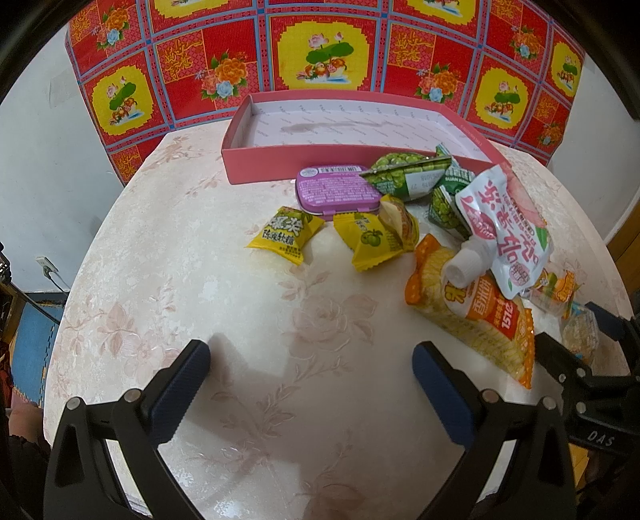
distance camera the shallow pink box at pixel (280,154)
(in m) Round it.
0.17 m
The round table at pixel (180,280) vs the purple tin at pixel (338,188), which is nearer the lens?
the round table
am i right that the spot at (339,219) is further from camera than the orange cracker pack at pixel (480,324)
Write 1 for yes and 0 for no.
1
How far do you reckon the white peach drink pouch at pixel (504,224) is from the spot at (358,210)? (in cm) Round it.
9 cm
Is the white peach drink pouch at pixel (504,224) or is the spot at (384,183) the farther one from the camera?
the spot at (384,183)
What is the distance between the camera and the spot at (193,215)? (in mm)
165 mm
